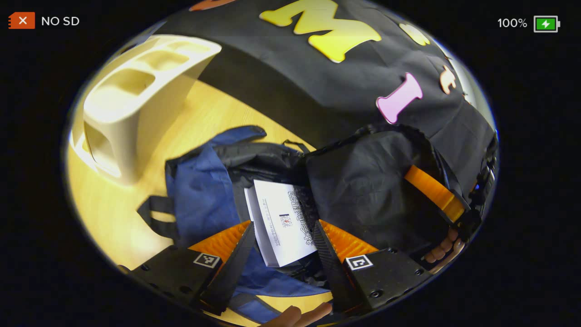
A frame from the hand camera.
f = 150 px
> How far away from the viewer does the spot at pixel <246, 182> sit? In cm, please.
roughly 24.3 cm
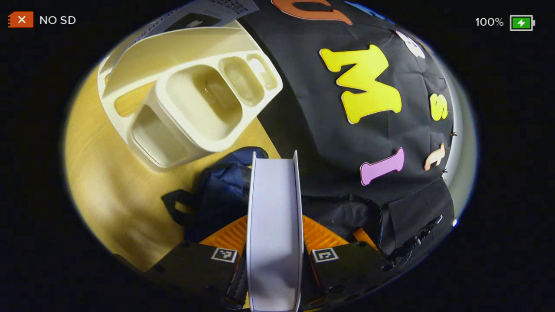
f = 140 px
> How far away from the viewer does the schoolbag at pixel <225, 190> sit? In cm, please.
roughly 23.0 cm
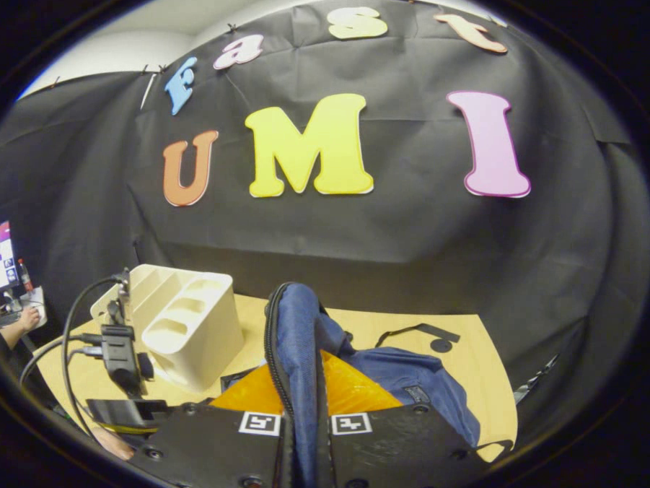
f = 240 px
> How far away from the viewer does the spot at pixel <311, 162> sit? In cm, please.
roughly 56.4 cm
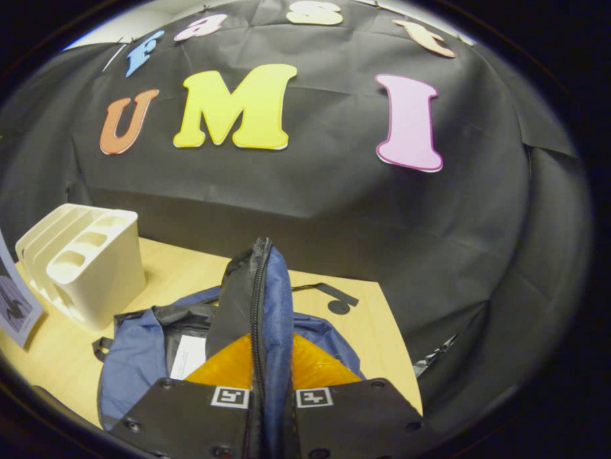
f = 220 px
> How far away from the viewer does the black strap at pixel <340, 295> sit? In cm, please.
roughly 49.7 cm
